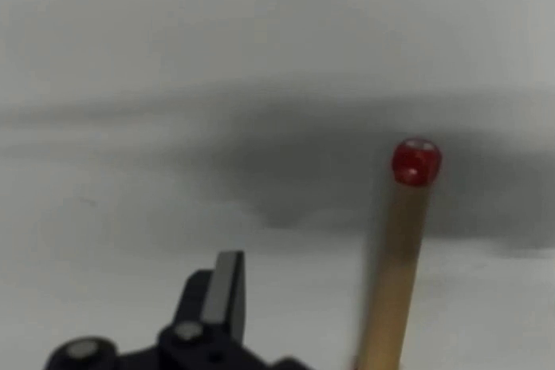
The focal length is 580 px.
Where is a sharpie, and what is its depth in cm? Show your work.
Location: (395, 283)
Opposite edges: (369, 270), (416, 278)
Span in pixels = sqrt((416 - 369)^2 + (278 - 270)^2) = 48 px
Actual span ≈ 1.6 cm
Distance from the camera = focal length * actual span / span in pixels = 580 * 1.6 / 48 = 19.3 cm
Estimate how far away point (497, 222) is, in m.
0.186
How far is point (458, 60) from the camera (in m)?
0.168
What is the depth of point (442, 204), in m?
0.186
